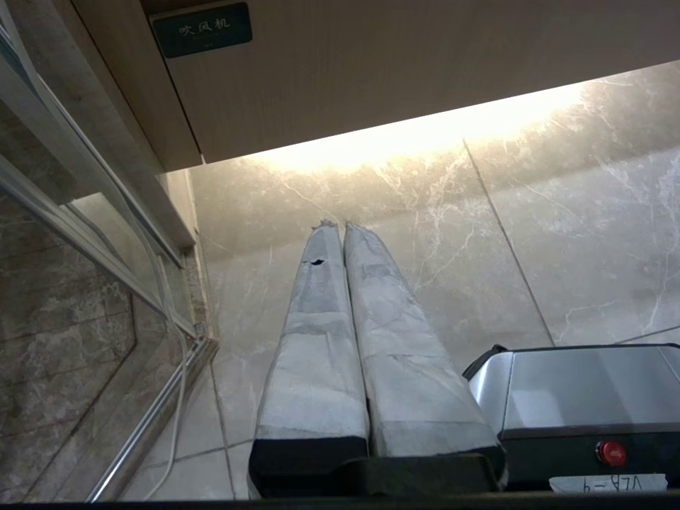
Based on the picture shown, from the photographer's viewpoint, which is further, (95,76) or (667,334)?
(667,334)

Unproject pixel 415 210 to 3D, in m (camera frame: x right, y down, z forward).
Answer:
(0.142, -0.084, 0.882)

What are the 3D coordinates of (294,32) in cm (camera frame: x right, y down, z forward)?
(-5.0, -24.1, 49.5)

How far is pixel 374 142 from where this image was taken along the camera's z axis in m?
0.928

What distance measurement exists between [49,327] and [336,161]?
0.601 meters

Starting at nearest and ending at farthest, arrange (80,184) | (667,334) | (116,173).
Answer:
1. (80,184)
2. (116,173)
3. (667,334)

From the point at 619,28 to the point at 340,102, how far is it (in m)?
0.397

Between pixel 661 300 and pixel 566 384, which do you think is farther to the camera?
pixel 661 300

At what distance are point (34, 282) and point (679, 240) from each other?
3.835ft

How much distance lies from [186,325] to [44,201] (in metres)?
0.401

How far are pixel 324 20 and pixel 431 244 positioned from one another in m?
0.471

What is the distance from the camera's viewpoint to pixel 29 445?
0.647 meters

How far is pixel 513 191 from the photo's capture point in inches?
35.69

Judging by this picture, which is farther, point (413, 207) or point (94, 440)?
point (413, 207)

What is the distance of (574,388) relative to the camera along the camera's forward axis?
53.7 centimetres

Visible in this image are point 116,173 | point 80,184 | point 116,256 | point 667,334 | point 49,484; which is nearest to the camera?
point 80,184

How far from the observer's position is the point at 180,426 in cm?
69.8

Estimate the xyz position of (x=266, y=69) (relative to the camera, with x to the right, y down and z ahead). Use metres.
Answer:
(-0.086, -0.217, 0.531)

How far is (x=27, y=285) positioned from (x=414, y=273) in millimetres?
686

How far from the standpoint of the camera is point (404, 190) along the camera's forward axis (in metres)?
0.896

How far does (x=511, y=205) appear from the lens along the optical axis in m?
0.896

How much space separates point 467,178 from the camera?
2.997 feet

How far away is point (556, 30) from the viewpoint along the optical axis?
0.623m
